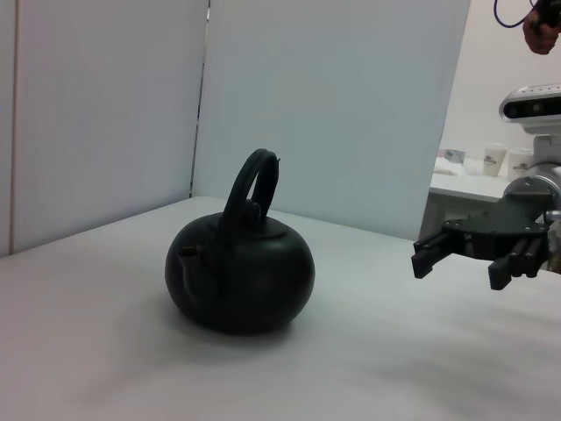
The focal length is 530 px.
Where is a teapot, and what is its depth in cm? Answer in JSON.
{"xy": [241, 272], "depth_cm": 42.3}
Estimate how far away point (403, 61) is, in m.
0.797
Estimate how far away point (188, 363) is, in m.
0.404
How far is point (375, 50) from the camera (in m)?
0.805
